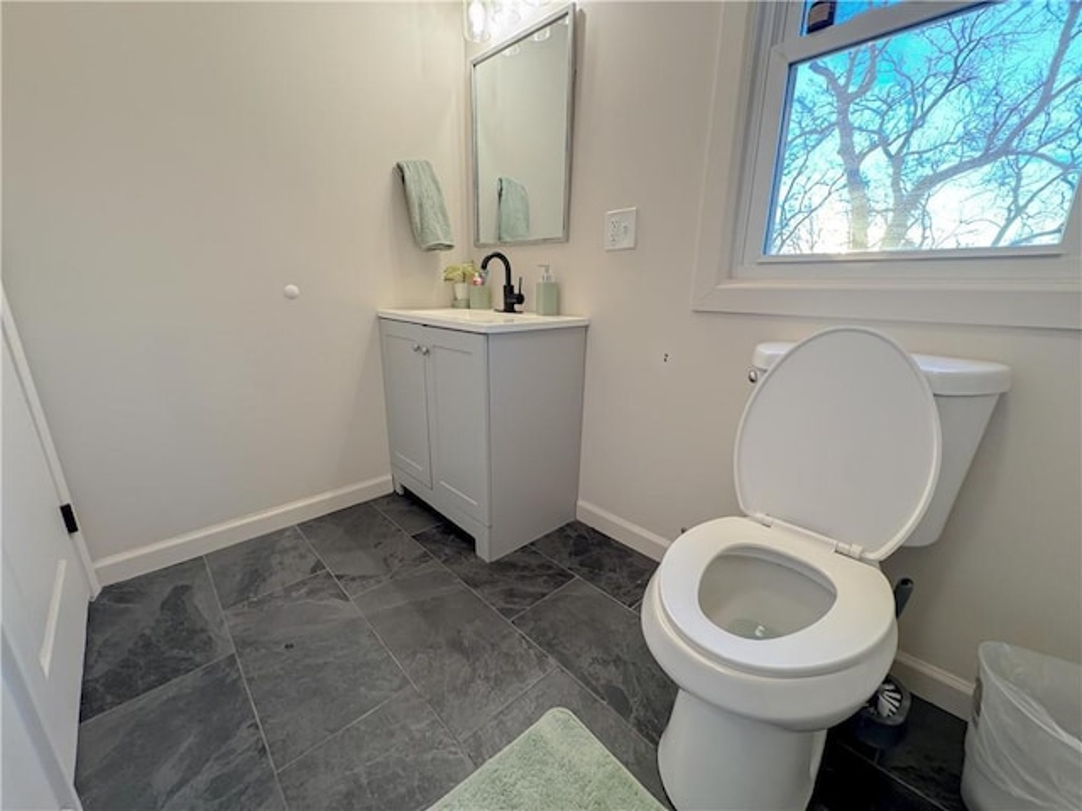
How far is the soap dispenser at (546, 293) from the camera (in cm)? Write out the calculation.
Edges: (547, 264), (547, 316)
True size ~ 19.2 cm
Size in the image = 316 - 264 = 52 px
Focal length ~ 450 px
Depth = focal length * true size / size in the image = 450 * 19.2 / 52 = 166.2 cm
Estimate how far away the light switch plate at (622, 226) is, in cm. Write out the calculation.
Edges: (620, 208), (620, 250)
True size ~ 13.7 cm
Size in the image = 250 - 208 = 42 px
Depth = focal length * true size / size in the image = 450 * 13.7 / 42 = 146.8 cm
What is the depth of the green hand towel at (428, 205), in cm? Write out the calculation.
Edges: (414, 159), (436, 251)
True size ~ 37.4 cm
Size in the image = sqrt((436 - 414)**2 + (251 - 159)**2) = 95 px
Depth = focal length * true size / size in the image = 450 * 37.4 / 95 = 177.2 cm
